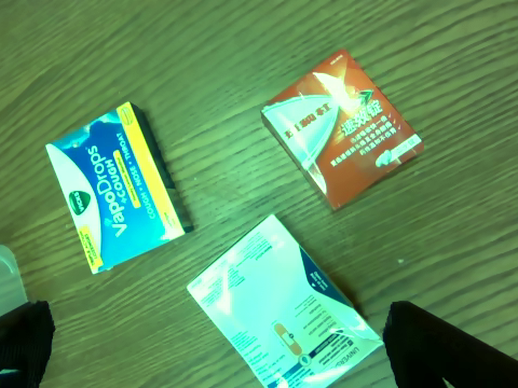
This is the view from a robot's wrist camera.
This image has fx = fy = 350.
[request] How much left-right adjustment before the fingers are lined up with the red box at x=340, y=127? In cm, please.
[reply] 8.4 centimetres right
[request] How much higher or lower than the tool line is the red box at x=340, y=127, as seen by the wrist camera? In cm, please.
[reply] 1.3 centimetres up
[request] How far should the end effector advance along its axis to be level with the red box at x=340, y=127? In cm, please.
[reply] 16.1 centimetres
